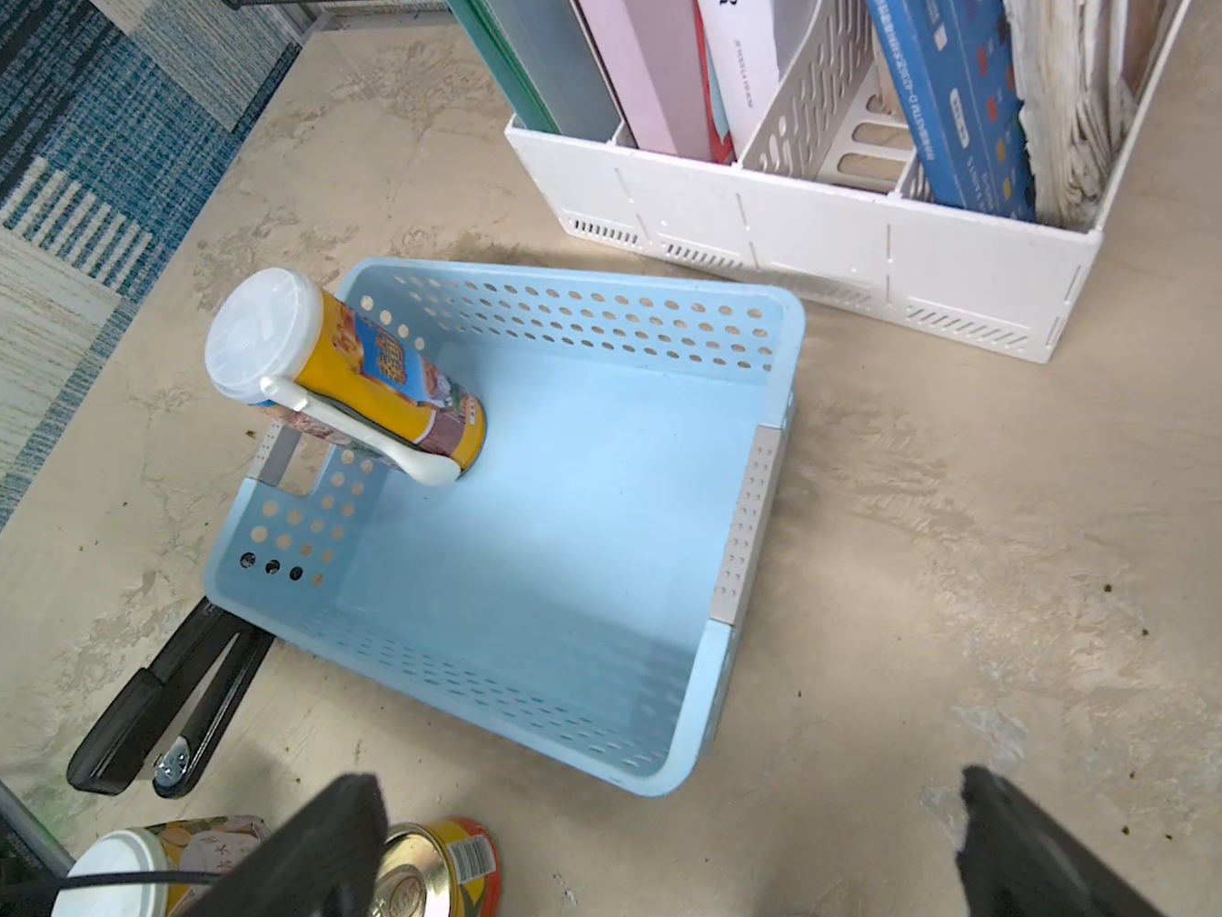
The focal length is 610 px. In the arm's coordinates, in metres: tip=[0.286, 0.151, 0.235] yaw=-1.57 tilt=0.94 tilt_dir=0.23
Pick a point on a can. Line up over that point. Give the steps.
Can: pixel (438, 879)
Going straight down, the gripper lands at: (809, 793)
Gap right in the picture ≈ -0.170 m
Gap up in the picture ≈ -0.036 m
Picture right, in the arm's axes = (cos(yaw), sin(yaw)) = (cos(-1.57), sin(-1.57)) = (0.001, -1.000)
Picture up, in the arm's axes = (-sin(yaw), cos(yaw)) = (1.000, 0.001)
Move = gap right × picture right + gap up × picture up = -0.170 × (0.001, -1.000) + (-0.036) × (1.000, 0.001) = (-0.036, 0.170) m
Goal = tip + move = (0.286, 0.151) + (-0.036, 0.170) = (0.250, 0.321) m
Distance to move = √((-0.036)² + 0.170²) = 0.174 m
Lined up before moving (within 0.02 m)? 0.174 ≥ 0.02, so no
